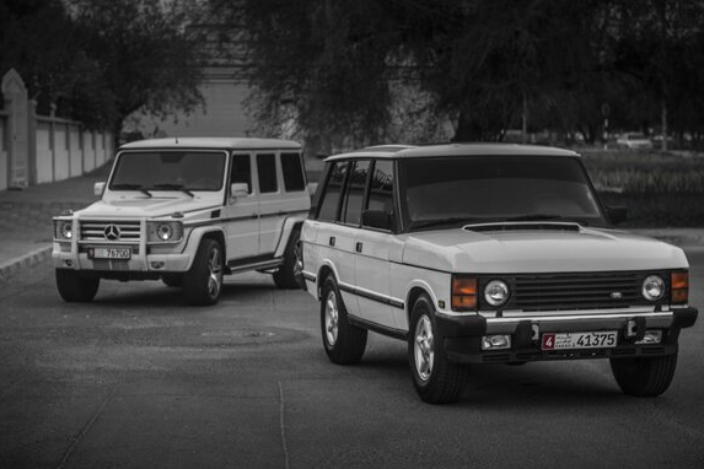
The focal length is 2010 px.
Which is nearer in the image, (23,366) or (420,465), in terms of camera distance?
(420,465)

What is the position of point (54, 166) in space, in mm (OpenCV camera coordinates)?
(-9840, -2257, 66378)

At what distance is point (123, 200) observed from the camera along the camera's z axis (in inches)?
877

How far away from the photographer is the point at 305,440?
11104 millimetres

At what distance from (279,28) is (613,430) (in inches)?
1330

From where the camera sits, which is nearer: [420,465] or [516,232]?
[420,465]

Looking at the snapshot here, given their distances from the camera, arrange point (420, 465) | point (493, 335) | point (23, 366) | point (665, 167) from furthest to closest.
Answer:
point (665, 167), point (23, 366), point (493, 335), point (420, 465)

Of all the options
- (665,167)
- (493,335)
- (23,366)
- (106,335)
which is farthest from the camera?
(665,167)

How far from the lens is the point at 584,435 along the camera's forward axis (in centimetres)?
1132

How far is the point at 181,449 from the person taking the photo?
10742 millimetres

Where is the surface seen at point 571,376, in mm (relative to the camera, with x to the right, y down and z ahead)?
(1609, 1038, 14668)

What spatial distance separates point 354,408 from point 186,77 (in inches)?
1531

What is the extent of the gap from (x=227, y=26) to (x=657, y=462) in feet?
118

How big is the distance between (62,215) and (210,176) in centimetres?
190

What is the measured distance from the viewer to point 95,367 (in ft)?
49.7

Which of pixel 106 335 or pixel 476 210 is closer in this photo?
pixel 476 210

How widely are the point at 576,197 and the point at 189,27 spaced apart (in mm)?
33235

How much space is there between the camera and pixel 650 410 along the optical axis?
12.5m

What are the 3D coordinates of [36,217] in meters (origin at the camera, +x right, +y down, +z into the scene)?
(-6.66, -0.35, 42.27)

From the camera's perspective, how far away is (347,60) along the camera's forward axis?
42724 mm

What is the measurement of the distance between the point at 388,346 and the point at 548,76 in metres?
25.2

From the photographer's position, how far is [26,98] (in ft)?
194

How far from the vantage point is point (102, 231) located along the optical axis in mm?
21322
